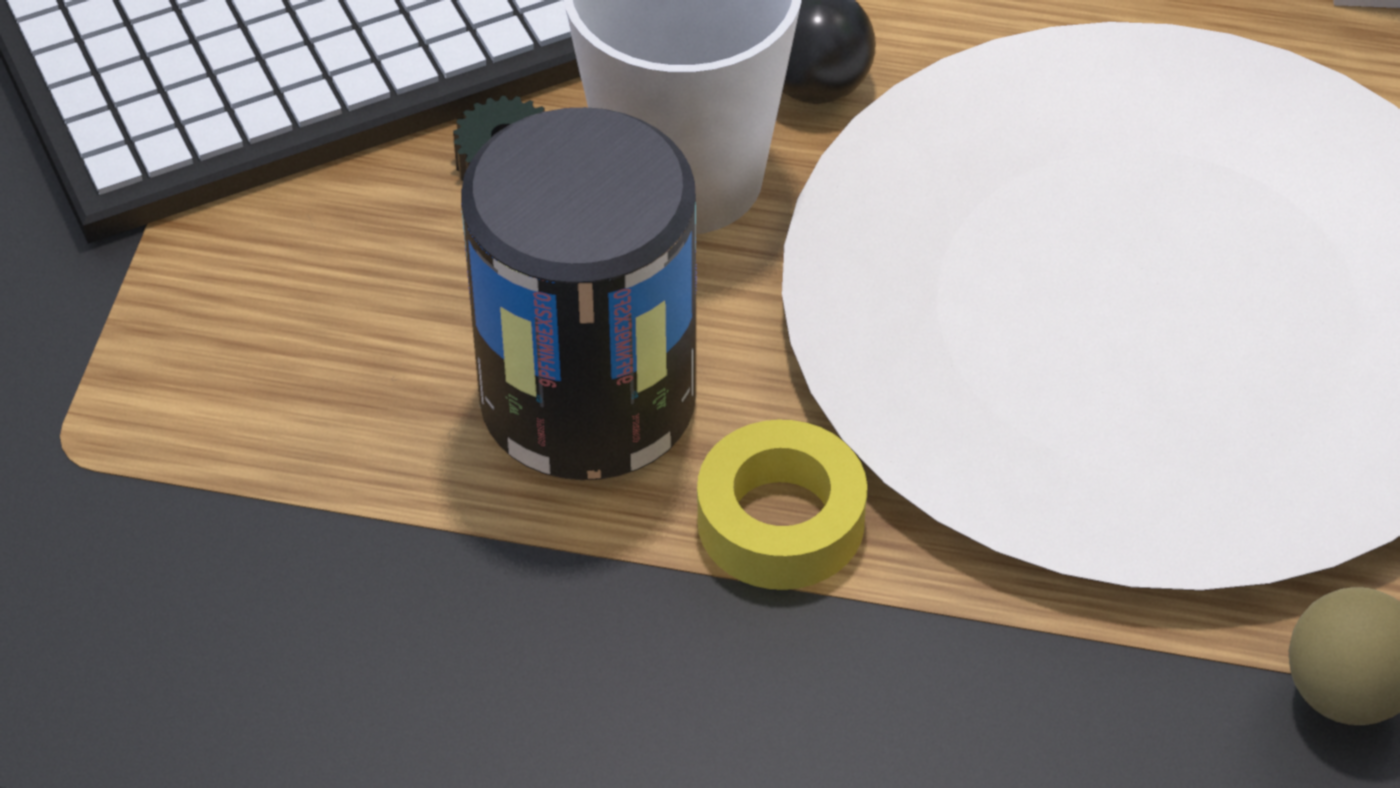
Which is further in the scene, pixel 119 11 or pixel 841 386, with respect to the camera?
pixel 119 11

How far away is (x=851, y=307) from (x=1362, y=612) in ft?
0.703

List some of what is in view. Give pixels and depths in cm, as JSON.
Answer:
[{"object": "ball", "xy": [829, 51], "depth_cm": 111.0}]

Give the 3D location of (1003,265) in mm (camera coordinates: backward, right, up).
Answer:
(-1088, 107, 45)

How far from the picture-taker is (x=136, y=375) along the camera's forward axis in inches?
41.82

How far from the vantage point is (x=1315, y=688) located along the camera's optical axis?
95.3 cm

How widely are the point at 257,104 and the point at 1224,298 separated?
13.91 inches

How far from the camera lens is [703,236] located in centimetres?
110.2

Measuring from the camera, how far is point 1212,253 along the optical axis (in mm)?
1091

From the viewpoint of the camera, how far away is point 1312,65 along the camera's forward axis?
1.133m

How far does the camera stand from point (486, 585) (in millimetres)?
1008

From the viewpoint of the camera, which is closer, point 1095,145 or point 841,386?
point 841,386

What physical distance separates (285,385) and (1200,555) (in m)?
0.315

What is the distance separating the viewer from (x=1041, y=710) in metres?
0.978

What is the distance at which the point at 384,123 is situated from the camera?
1.120 metres

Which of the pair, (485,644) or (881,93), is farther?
(881,93)

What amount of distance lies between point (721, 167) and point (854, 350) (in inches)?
3.16

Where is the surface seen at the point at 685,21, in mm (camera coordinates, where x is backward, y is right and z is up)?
(-1102, -5, 133)
